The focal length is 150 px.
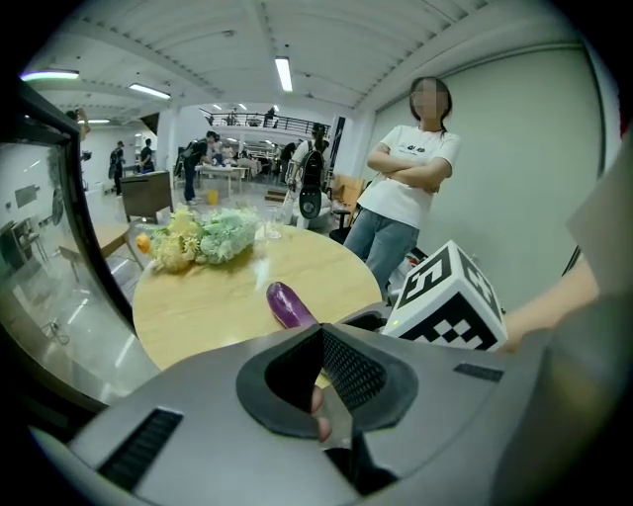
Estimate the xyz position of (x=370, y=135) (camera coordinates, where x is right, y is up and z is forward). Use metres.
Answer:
(1.115, 2.508, 2.662)

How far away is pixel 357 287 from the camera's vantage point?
0.347 metres

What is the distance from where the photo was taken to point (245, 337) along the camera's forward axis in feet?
0.618

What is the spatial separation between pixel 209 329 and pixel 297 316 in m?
0.137

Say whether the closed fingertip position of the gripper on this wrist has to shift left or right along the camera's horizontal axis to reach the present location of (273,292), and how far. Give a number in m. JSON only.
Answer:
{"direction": "left", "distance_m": 0.084}

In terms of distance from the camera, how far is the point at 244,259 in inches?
13.98

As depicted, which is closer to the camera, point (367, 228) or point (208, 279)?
point (208, 279)

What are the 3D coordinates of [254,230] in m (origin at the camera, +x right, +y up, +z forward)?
(-0.155, 0.051, 0.344)

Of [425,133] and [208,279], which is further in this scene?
[425,133]

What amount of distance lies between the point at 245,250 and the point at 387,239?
0.591m

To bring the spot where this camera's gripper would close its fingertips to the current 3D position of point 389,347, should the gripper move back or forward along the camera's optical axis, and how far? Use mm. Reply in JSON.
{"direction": "back", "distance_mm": 45}

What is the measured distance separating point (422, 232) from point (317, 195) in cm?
134.0

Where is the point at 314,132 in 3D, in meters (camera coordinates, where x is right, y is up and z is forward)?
(-0.061, 1.548, 1.645)

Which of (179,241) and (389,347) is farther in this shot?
(179,241)

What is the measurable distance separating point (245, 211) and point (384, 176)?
64.0 cm

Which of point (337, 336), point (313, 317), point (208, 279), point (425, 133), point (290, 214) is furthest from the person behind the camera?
point (290, 214)

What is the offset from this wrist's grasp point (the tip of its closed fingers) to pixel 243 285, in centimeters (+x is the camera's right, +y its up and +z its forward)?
(-15.9, -1.4, 17.0)

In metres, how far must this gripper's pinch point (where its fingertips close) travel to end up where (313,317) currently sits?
0.116

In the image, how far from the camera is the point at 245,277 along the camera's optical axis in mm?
302

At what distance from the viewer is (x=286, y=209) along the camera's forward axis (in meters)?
2.210

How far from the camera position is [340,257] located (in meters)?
0.465

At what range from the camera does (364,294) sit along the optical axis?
32.9cm

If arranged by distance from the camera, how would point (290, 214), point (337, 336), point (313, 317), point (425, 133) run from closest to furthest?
point (337, 336) → point (313, 317) → point (425, 133) → point (290, 214)

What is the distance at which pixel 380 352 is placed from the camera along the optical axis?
0.061 metres

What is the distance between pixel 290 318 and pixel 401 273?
4.669 feet

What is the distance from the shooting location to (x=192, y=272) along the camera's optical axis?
0.269m

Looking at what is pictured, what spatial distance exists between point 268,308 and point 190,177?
11.321ft
